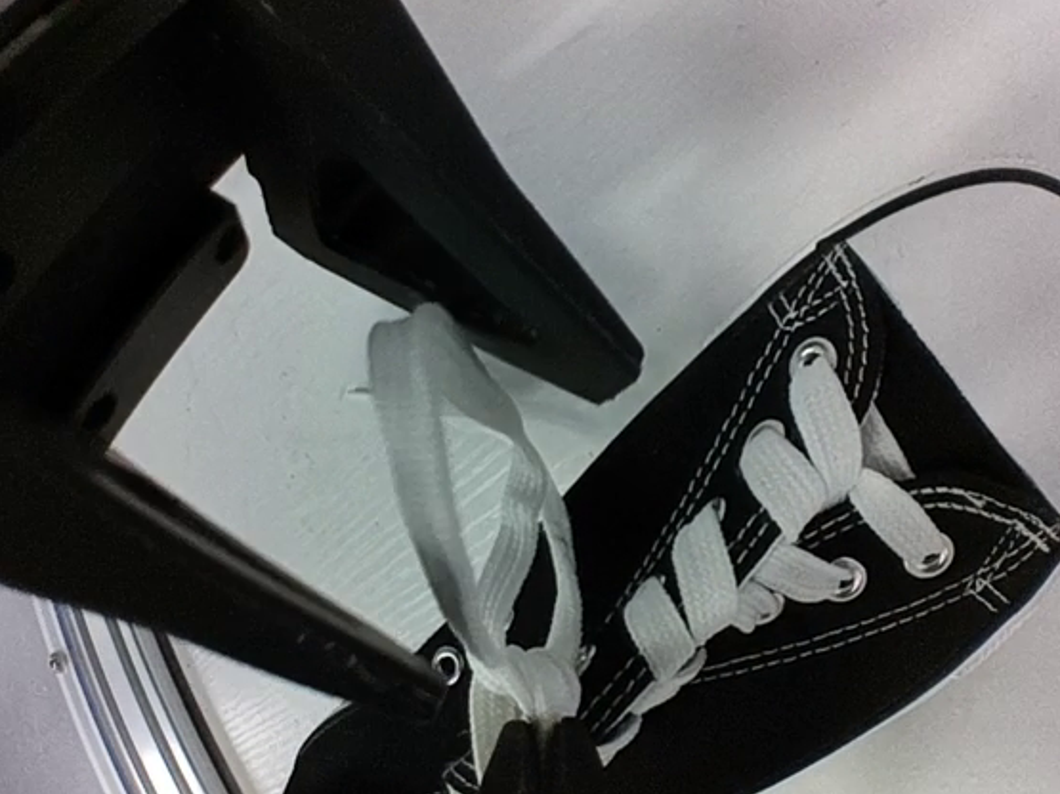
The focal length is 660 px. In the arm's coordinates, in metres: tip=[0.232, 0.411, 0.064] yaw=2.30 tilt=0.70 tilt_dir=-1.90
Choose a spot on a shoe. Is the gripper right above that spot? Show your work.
Shoe: at (810, 537)
Where the gripper would land: (562, 738)
Offset right in the image: about 0.037 m
Offset up in the image: about 0.030 m
Image right, in the arm's axes = (cos(yaw), sin(yaw)) = (cos(2.30), sin(2.30)) = (-0.666, 0.746)
Image up, in the arm's axes = (-sin(yaw), cos(yaw)) = (-0.746, -0.666)
Move = offset right * image right + offset up * image up = 0.037 * (-0.666, 0.746) + 0.030 * (-0.746, -0.666) = (-0.047, 0.008) m
Goal = tip + move = (0.232, 0.411) + (-0.047, 0.008) = (0.185, 0.419) m
Distance to move = sqrt((-0.047)^2 + 0.008^2) = 0.048 m
Lined up (within 0.02 m)? 0.048 >= 0.02, so no
